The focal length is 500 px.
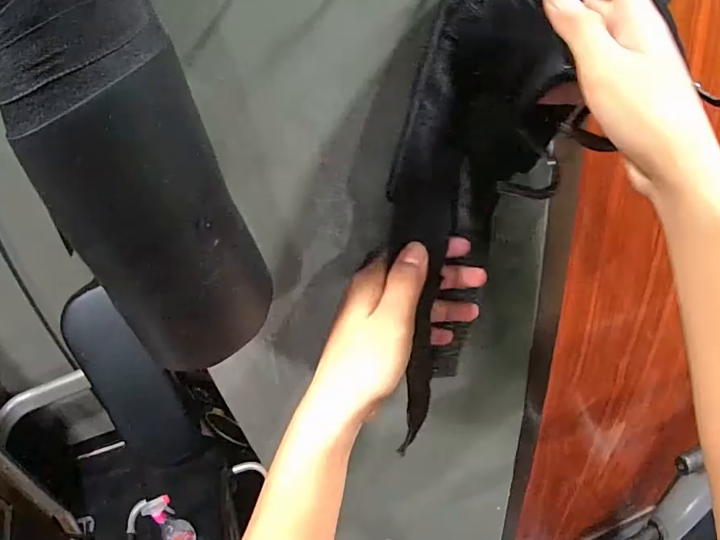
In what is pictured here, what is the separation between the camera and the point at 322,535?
0.983ft

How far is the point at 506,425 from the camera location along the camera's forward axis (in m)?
0.568

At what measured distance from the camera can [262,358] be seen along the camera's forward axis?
405mm

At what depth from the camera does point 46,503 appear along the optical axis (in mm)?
1528

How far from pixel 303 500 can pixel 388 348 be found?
111mm

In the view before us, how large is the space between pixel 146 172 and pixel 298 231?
0.143m

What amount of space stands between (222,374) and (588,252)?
41.3cm

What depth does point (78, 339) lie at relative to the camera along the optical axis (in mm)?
1197

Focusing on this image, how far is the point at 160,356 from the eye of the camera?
0.283 m

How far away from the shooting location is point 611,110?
0.645 feet

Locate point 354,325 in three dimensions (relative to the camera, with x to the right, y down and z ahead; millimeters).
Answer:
(-4, 34, 302)

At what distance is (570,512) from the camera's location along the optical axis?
102.7 centimetres

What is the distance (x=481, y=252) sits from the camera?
0.380 meters

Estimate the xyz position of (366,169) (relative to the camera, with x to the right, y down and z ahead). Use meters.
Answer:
(0.003, -0.069, 0.336)

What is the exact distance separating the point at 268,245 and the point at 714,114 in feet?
1.609

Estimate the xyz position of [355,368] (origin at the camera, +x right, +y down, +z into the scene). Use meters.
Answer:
(-0.003, 0.059, 0.295)
